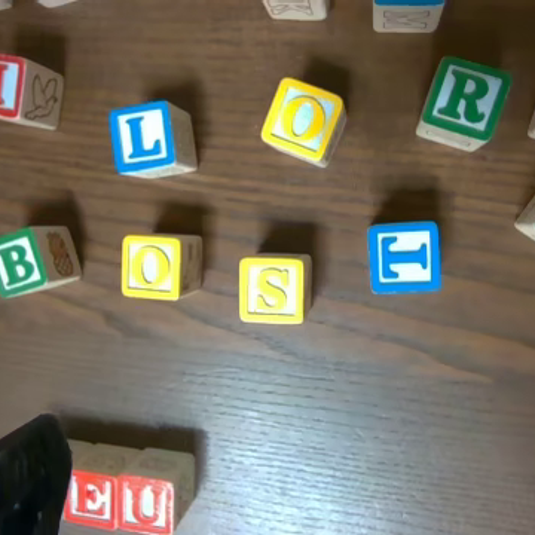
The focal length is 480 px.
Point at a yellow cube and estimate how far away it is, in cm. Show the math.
Location: (306, 118)
Opposite edges: (271, 108), (339, 135)
Apparent size = √((339 − 271)² + (135 − 108)²) = 73 px
Physical size ≈ 3.2 cm
Depth = focal length × physical size ÷ apparent size = 480 × 3.2 ÷ 73 = 21.0 cm
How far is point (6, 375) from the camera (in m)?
0.284
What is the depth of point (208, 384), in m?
0.264
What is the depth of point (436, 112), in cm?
20.4
